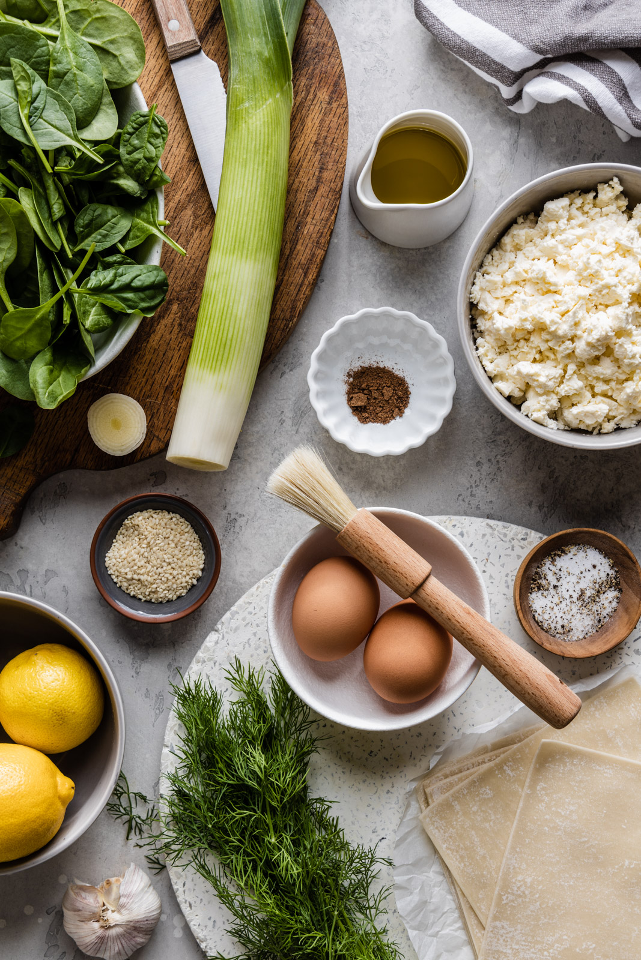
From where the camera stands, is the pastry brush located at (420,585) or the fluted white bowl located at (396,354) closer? pastry brush
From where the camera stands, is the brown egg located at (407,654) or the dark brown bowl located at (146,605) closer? brown egg
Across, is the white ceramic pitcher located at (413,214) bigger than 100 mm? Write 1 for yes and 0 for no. 0
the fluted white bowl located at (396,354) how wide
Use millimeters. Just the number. 83
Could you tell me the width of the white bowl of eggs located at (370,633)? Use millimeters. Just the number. 115
